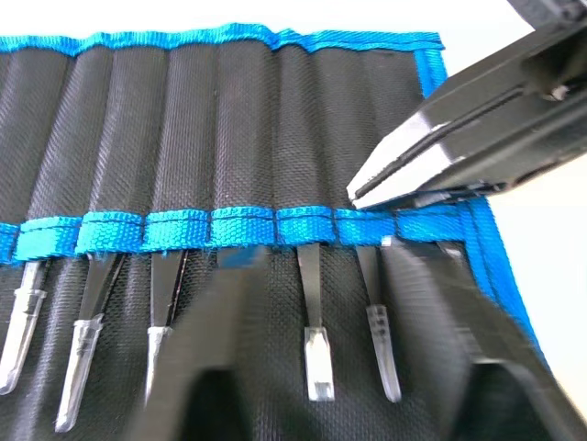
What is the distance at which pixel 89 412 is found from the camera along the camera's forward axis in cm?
8.9

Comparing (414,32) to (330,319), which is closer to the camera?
(330,319)

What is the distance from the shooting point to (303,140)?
114 mm

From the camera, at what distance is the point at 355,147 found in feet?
0.379

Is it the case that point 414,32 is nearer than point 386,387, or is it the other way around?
point 386,387

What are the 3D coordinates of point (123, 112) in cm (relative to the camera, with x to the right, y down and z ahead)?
(-5.7, -3.6, 11.9)

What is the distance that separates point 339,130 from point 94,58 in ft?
0.301

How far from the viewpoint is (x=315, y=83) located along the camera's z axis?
12.5cm

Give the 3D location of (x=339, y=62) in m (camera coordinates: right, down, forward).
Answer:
(0.017, -0.057, 0.130)

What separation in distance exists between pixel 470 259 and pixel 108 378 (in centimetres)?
10.2

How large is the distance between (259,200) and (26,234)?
0.068 meters

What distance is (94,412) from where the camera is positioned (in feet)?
0.291

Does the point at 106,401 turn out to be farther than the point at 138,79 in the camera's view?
No

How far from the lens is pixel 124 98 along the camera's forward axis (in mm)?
123

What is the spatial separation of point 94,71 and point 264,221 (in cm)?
8.6

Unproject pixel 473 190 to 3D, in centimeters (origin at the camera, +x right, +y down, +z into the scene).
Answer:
(4.8, -0.8, 9.5)

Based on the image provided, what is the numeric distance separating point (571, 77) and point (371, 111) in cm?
5.5

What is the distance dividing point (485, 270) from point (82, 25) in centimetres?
16.6

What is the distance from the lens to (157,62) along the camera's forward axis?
0.129 metres

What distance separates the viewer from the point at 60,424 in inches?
3.41

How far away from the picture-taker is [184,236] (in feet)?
0.328
